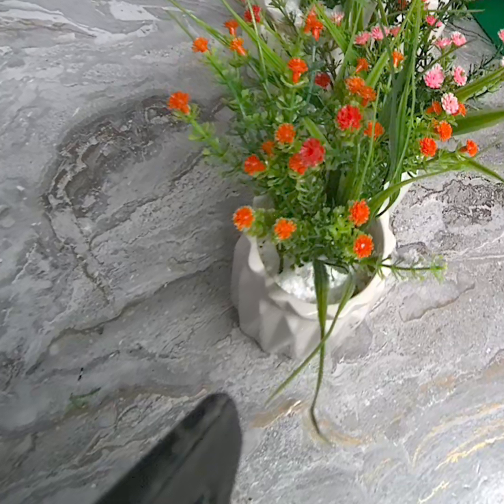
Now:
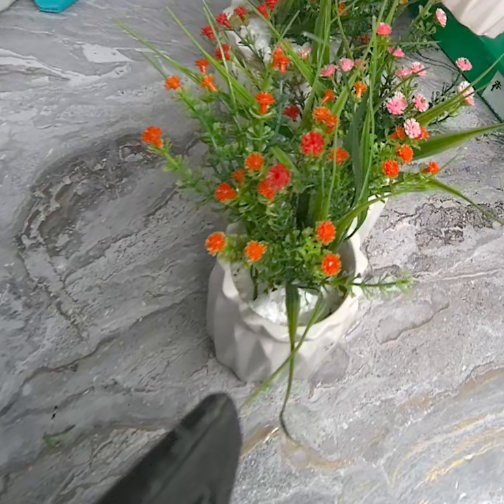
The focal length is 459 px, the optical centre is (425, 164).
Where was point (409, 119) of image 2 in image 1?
[447, 93]
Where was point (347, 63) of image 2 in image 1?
[383, 30]
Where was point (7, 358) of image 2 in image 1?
[34, 317]
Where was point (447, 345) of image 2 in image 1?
[472, 326]
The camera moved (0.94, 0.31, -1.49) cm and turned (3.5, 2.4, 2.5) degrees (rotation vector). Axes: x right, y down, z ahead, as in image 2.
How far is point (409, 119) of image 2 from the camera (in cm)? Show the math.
Match in image 1: (447, 93)
Lens distortion: small, but non-square pixels can throw off triangulation
Depth ~ 26.7 cm
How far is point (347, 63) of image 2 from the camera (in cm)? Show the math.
Match in image 1: (383, 30)
Lens distortion: small, but non-square pixels can throw off triangulation
Depth ~ 26.1 cm
